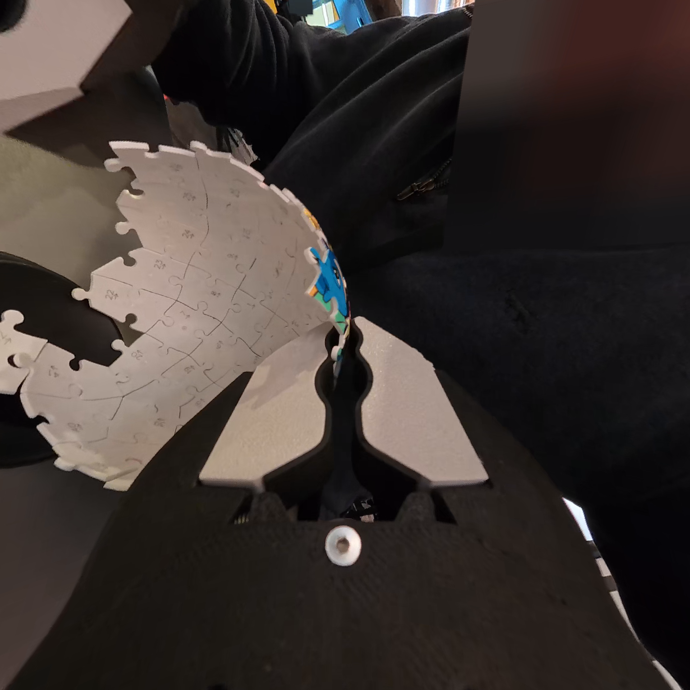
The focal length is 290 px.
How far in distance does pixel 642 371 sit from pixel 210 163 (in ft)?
0.781

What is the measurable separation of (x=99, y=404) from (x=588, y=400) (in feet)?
0.841

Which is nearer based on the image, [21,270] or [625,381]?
[21,270]

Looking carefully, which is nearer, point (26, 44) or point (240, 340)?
point (26, 44)

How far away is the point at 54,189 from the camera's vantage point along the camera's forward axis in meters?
0.161

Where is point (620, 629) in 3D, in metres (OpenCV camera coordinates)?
(0.041, 0.043, 0.043)

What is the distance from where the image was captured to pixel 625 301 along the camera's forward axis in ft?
0.536

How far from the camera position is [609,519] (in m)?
0.177

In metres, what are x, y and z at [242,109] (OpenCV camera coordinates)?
(-0.117, -0.269, 0.331)

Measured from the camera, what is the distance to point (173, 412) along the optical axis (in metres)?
0.152

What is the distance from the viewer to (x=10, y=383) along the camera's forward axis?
10.6cm

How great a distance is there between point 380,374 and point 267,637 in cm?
6.5

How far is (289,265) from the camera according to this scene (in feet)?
0.482

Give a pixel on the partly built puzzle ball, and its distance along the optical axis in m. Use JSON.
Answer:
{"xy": [194, 298], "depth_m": 0.167}

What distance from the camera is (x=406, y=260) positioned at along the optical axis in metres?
0.217

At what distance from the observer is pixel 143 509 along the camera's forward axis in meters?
0.058

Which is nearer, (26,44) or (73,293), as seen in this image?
(26,44)

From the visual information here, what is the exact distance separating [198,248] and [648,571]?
0.990 feet
